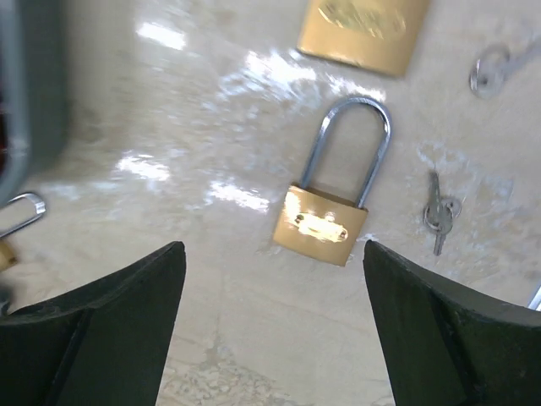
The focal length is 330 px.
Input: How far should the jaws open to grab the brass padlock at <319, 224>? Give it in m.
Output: It's about 0.048 m across.
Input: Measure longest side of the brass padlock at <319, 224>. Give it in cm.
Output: It comes to about 11.5 cm.
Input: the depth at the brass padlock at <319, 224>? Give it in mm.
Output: About 230 mm.
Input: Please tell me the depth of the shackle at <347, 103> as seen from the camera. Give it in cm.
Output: The shackle at <347, 103> sits about 21.9 cm away.
